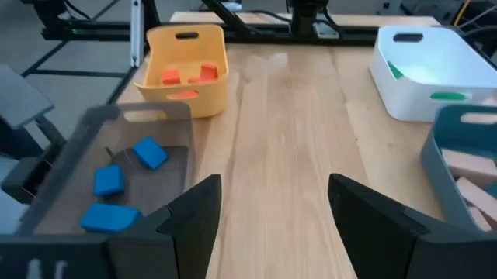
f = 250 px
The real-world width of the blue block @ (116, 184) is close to 0.04m.
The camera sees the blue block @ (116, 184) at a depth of 0.31m.
